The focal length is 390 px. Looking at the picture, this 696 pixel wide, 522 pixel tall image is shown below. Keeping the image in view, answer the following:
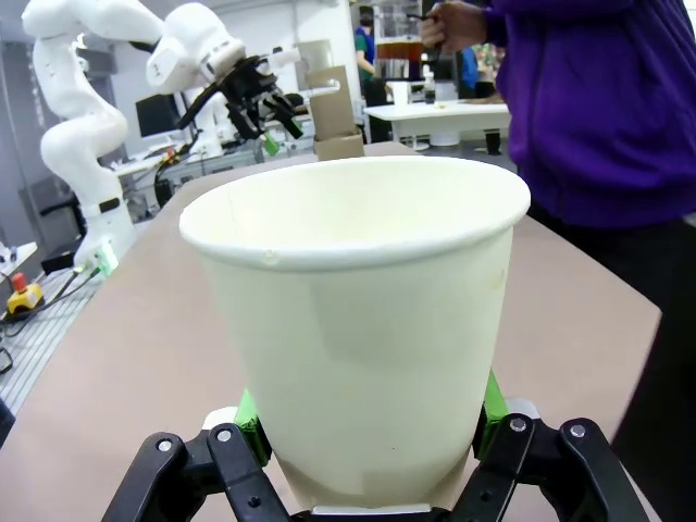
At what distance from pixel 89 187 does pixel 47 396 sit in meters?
0.633

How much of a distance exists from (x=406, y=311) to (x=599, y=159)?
0.454 m

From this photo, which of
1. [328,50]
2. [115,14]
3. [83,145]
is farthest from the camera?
[328,50]

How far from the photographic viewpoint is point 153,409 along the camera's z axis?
0.271 meters

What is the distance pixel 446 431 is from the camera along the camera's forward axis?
0.287ft

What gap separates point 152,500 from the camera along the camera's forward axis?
0.072 m

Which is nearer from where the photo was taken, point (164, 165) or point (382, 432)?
point (382, 432)

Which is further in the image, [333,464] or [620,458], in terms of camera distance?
[620,458]

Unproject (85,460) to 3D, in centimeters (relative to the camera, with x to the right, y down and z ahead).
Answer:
(-19.5, 14.1, 22.3)

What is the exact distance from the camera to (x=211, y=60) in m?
0.561

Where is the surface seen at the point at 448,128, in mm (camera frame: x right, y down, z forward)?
(450, -633, 1658)

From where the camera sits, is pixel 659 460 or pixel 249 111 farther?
pixel 249 111

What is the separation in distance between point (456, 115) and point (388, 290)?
5.808 ft

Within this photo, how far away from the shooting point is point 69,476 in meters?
0.208

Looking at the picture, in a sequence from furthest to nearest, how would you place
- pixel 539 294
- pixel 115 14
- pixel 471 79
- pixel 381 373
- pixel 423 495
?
pixel 471 79, pixel 115 14, pixel 539 294, pixel 423 495, pixel 381 373

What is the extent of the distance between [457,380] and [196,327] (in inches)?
13.26

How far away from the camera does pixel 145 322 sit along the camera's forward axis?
1.275 ft

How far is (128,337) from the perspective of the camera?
0.365m

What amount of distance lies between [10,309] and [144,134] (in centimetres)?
266.2

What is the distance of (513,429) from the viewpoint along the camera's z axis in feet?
0.305

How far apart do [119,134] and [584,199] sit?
981 mm

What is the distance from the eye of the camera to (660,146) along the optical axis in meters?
0.335

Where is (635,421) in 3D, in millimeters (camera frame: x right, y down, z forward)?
(155, 81, 161)
